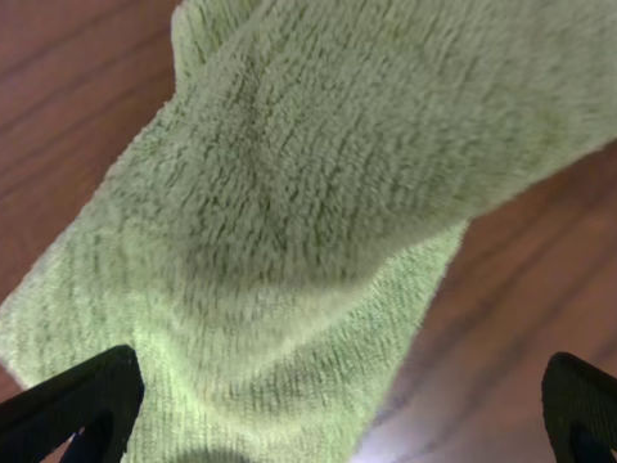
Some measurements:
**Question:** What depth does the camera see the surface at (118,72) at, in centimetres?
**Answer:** Approximately 18.5cm

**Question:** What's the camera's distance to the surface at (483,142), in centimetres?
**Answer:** Approximately 9.9cm

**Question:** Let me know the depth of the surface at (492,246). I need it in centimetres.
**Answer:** Approximately 15.3cm

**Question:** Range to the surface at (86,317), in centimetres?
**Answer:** Approximately 12.7cm

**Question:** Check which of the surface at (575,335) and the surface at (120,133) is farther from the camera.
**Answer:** The surface at (120,133)

